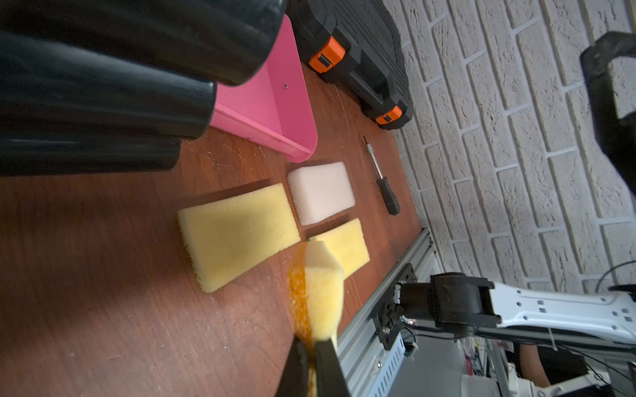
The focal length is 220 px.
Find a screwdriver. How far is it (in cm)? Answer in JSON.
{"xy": [389, 197], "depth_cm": 49.5}
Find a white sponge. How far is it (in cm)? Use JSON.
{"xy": [319, 184], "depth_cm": 30.9}
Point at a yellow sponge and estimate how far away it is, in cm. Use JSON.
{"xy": [235, 230], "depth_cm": 21.3}
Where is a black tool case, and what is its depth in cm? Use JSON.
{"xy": [358, 22], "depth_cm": 39.5}
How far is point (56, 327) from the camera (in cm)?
13.6
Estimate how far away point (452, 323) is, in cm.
33.6
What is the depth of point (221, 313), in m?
0.206
